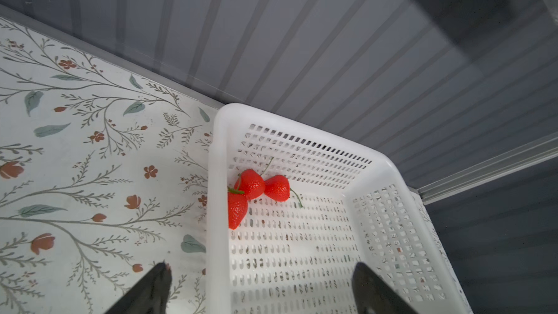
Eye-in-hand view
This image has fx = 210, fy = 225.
In camera coordinates, the white basket @ (281, 265) has a depth of 286 mm.
From the hand's current position, the strawberry @ (250, 182) is to the left.
The axial distance from the jaws to the strawberry @ (250, 182) is 171 mm.
The lateral move that lines the hand up with the white basket @ (281, 265) is 31 mm to the right.
